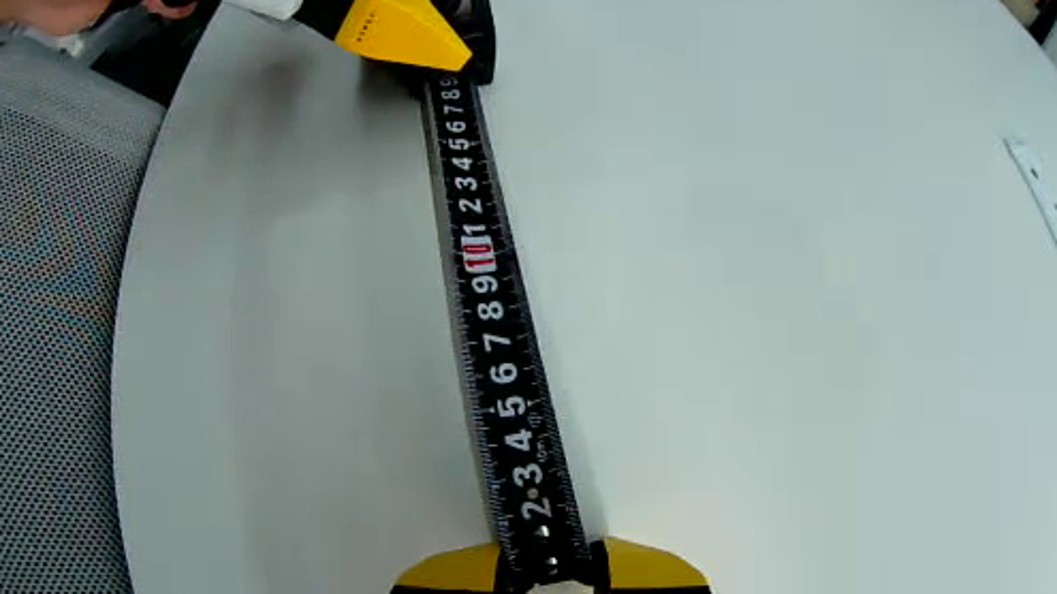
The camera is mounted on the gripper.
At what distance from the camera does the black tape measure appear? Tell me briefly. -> The camera is 10.7 centimetres from the black tape measure.
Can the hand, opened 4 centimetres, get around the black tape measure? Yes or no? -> Yes
